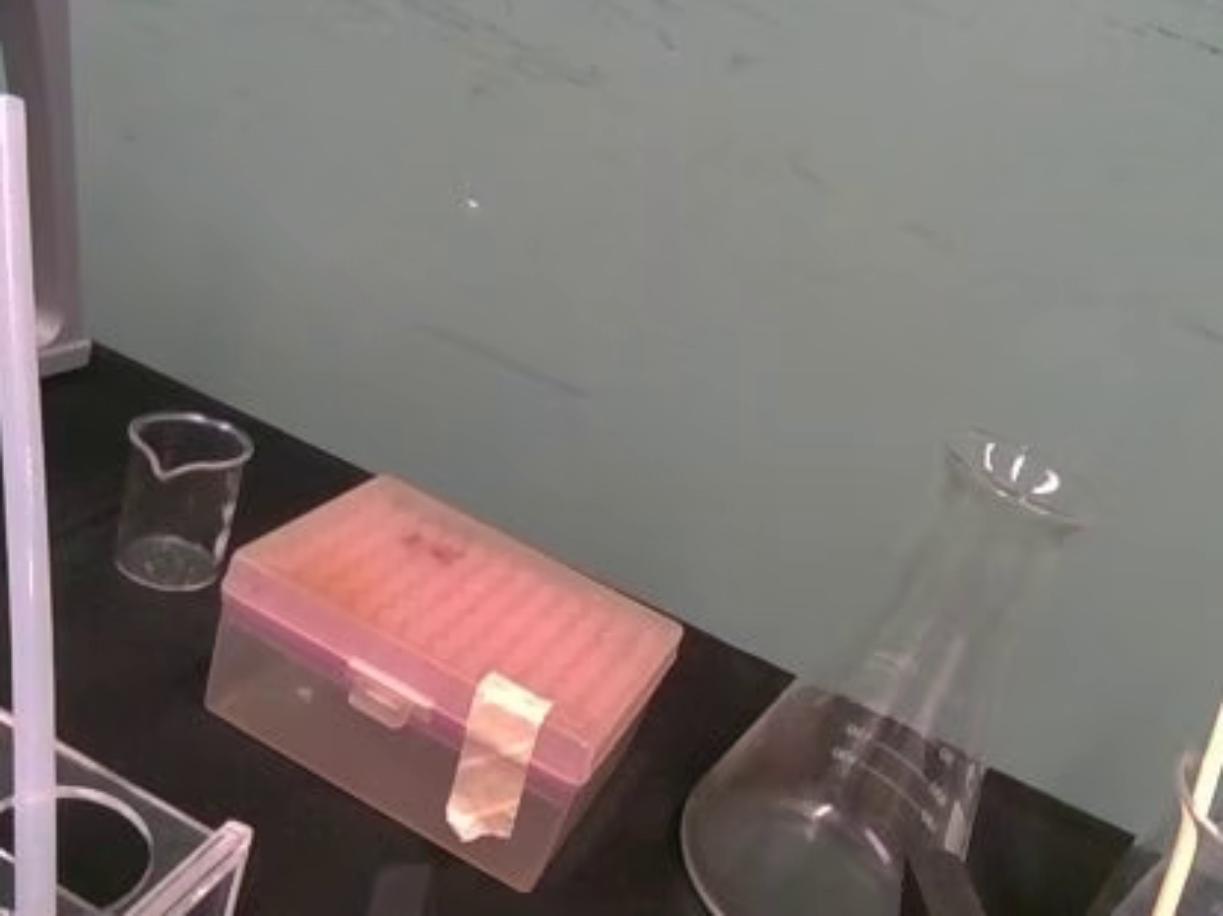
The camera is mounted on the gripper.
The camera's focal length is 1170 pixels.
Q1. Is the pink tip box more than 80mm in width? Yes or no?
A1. yes

